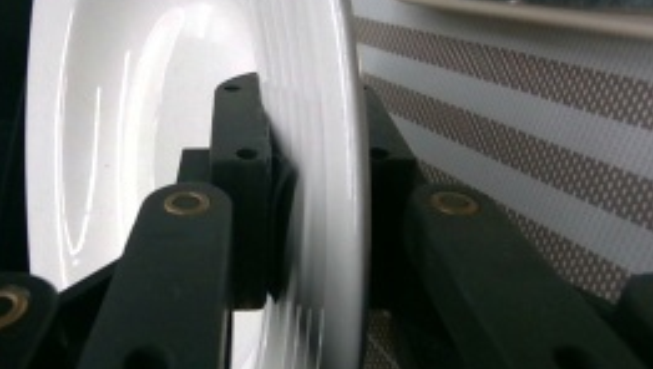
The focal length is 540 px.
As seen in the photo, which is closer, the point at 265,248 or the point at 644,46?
the point at 265,248

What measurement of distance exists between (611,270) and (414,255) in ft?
0.30

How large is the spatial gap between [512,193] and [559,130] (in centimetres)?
2.3

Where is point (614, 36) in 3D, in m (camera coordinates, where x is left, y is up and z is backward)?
(-0.076, 0.040, -0.153)

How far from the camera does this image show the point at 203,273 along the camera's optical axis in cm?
6.3

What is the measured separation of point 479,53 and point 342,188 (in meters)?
0.14

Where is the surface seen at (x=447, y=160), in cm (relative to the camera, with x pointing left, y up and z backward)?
(-4.1, 0.9, -19.7)

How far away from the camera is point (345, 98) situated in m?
0.07

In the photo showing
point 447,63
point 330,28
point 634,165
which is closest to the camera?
point 330,28

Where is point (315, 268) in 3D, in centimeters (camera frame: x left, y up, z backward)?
(0.2, -1.2, -7.8)

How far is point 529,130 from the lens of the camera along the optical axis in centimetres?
17.1

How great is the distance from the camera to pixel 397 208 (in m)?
0.09

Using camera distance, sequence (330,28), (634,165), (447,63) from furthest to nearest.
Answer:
(447,63)
(634,165)
(330,28)

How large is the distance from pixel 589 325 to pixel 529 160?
11.8cm

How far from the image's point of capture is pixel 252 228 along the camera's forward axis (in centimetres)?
8.4

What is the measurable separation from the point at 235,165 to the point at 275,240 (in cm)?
1.4

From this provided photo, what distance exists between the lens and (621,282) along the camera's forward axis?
146 mm

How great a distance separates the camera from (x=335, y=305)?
0.07 meters

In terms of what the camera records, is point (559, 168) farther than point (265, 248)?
Yes

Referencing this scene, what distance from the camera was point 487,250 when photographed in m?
0.07

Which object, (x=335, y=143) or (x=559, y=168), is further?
(x=559, y=168)

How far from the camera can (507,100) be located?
0.587 feet

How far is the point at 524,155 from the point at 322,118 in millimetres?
112
